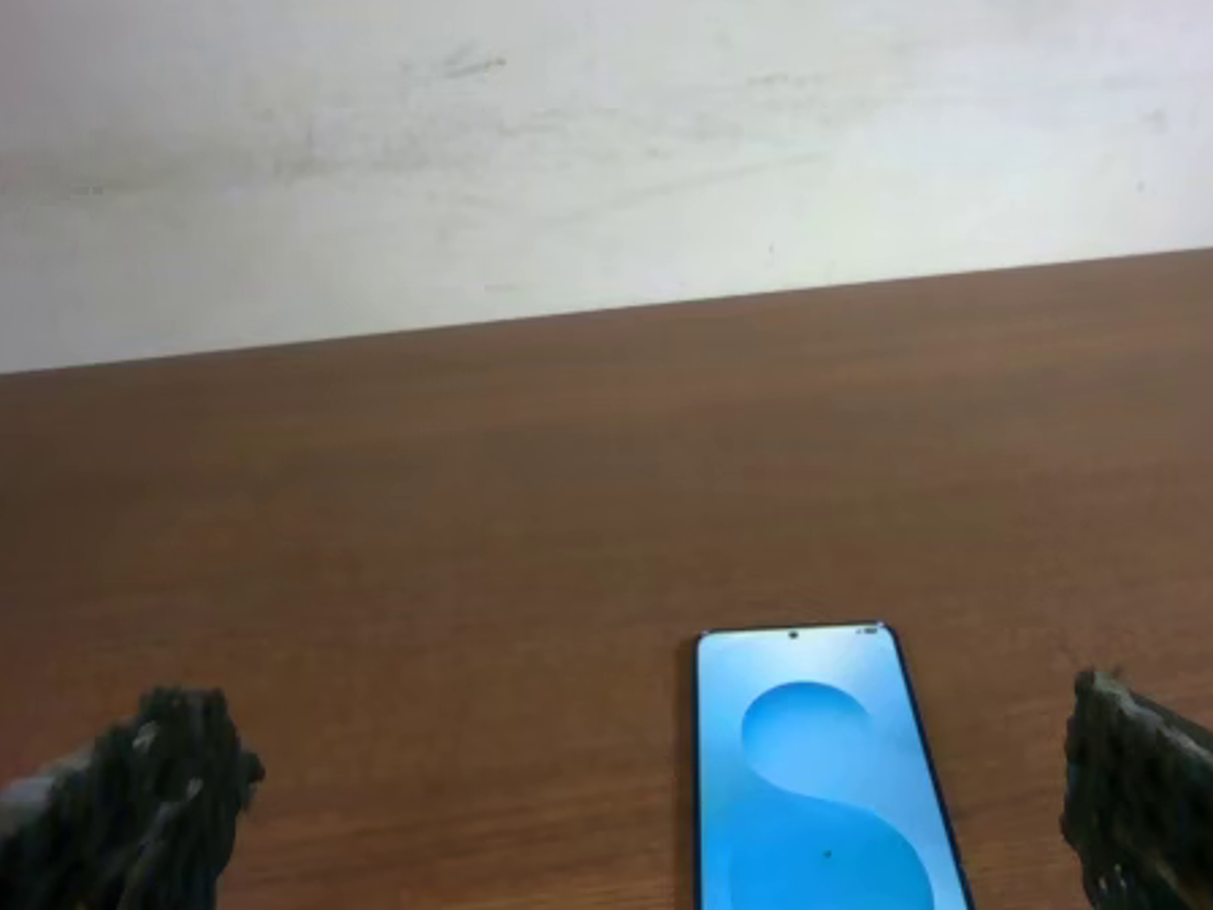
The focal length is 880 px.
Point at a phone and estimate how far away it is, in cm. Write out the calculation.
Position in the image: (824, 832)
Endpoints: (697, 766), (930, 766)
Size in the image = 930 - 697 = 233 px
Physical size: about 7.4 cm
Distance = focal length * physical size / size in the image = 880 * 7.4 / 233 = 27.9 cm
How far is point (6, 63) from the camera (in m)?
0.507
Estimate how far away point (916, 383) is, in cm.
50.1
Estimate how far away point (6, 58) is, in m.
0.506
